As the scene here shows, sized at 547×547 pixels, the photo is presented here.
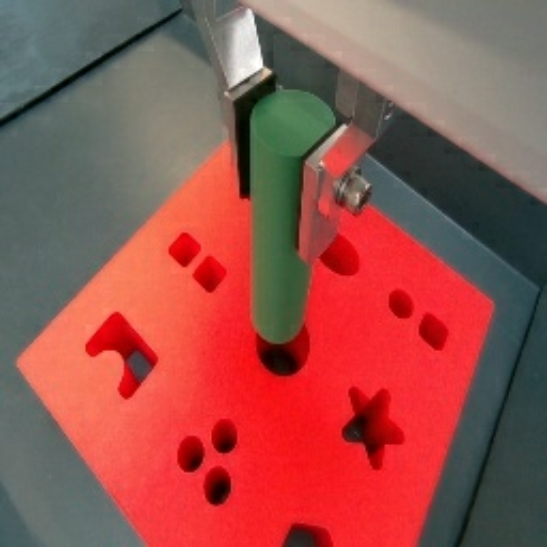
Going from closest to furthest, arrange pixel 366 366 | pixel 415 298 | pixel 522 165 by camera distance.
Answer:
pixel 522 165 < pixel 366 366 < pixel 415 298

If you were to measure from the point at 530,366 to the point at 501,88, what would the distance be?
0.921 ft

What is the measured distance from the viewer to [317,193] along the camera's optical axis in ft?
0.377

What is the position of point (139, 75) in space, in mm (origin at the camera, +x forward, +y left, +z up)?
(395, 152, 177)

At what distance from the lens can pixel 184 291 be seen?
0.228 metres

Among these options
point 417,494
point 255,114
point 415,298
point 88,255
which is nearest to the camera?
point 255,114

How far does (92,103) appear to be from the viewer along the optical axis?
1.215 ft

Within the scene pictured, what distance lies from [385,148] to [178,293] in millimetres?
245

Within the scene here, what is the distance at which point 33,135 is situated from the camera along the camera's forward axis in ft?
1.132

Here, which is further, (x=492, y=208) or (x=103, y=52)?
(x=103, y=52)

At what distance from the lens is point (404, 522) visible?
180 millimetres

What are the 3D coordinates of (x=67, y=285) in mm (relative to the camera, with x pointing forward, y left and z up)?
(280, 169, -8)

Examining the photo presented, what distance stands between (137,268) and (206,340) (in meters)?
0.065

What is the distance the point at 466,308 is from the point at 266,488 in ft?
0.557

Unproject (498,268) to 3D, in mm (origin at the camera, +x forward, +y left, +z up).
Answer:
(316, -222, 4)

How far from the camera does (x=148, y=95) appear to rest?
383 millimetres

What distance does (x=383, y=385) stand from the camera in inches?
8.30

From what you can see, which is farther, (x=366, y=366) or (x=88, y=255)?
(x=88, y=255)

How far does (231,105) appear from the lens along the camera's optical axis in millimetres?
127

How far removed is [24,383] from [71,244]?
0.313 feet

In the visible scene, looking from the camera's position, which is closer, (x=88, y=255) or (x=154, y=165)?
(x=88, y=255)

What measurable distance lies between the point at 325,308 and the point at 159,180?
7.88 inches

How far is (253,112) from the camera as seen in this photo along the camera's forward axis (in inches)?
5.02
